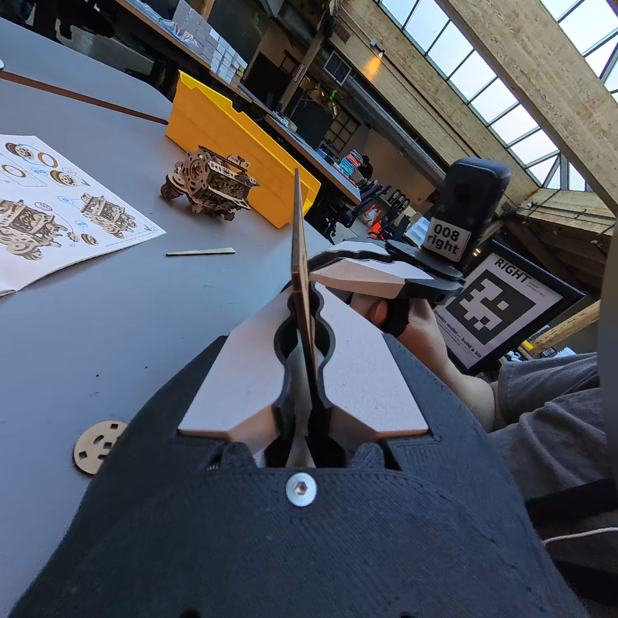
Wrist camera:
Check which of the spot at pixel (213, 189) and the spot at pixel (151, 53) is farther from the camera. spot at pixel (151, 53)
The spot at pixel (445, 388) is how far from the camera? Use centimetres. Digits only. 7.5
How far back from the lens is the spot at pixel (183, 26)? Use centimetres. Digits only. 233.3
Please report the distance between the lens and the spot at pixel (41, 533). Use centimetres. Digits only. 10.3
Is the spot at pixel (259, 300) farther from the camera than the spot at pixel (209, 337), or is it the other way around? spot at pixel (259, 300)
